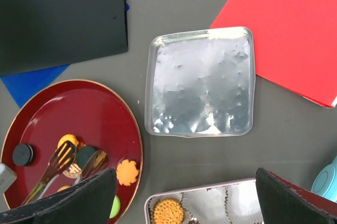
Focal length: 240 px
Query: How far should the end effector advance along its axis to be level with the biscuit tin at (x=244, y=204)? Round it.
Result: 0.07 m
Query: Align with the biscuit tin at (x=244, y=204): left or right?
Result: Right
